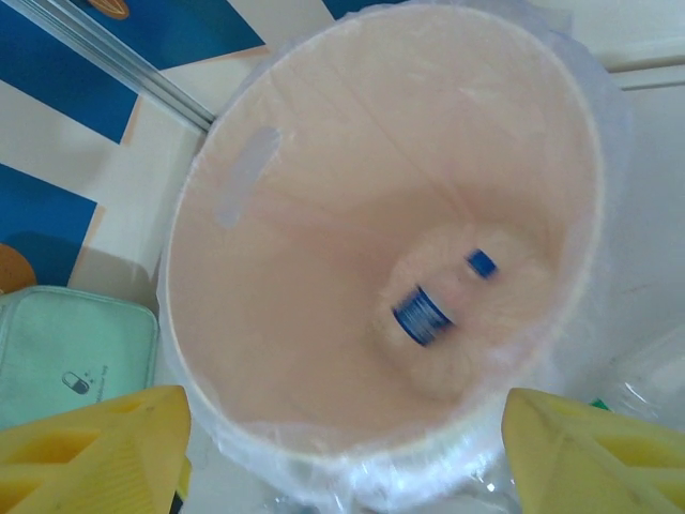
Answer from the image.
1. Which is nearer to us in this shot, the blue-capped bottle located at 425,312 or the spot at 54,335?
It looks like the blue-capped bottle located at 425,312 is nearer.
2. Say the depth of the spot at 423,338. Answer in centimeters.
It's roughly 45.4 centimetres from the lens.
3. Does the gap between the lens and the spot at 633,227 exceed 20 centimetres? (Y/N)
Y.
4. What is the depth value of the spot at 437,360 (centimeters)?
The camera is 44.2 centimetres from the spot at 437,360.
5. distance from camera to the spot at 650,250 (centimeters)?
Around 40.3 centimetres.
6. what is distance of the spot at 530,303 to the camera
Answer in centimeters.
39.7 centimetres from the camera.
7. What's the camera's distance to the spot at 346,232 (centimeters)?
It's about 43.3 centimetres away.
